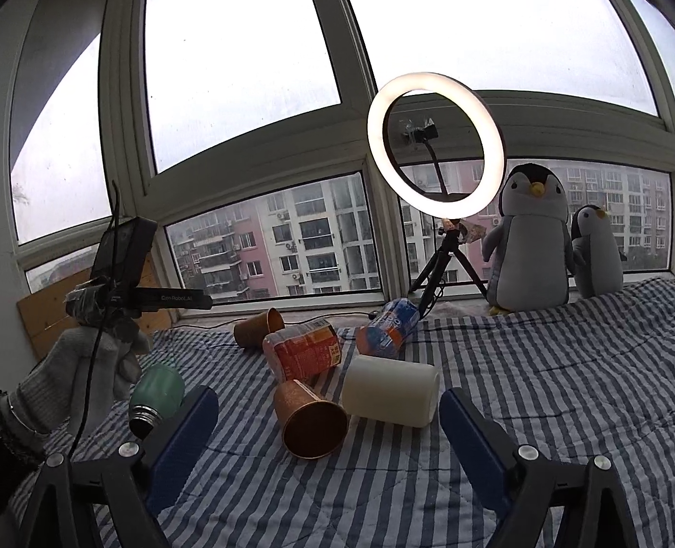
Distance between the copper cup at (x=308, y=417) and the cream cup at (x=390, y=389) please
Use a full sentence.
The 3D distance between the copper cup at (x=308, y=417) and the cream cup at (x=390, y=389) comes to 10.0 cm.

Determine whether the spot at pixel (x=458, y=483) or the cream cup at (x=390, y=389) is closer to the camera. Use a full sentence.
Of the two, the spot at pixel (x=458, y=483) and the cream cup at (x=390, y=389), the one nearest the camera is the spot at pixel (x=458, y=483).

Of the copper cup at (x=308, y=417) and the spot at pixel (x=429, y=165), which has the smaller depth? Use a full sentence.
Of the copper cup at (x=308, y=417) and the spot at pixel (x=429, y=165), nearest the camera position is the copper cup at (x=308, y=417).

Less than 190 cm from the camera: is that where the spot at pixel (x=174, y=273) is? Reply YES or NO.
YES.

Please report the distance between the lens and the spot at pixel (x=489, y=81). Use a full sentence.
From where the picture was taken, the spot at pixel (x=489, y=81) is about 48.6 cm away.

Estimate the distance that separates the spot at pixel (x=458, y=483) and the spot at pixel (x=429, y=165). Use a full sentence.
A straight line from the spot at pixel (x=458, y=483) to the spot at pixel (x=429, y=165) would be 52.2 cm long.

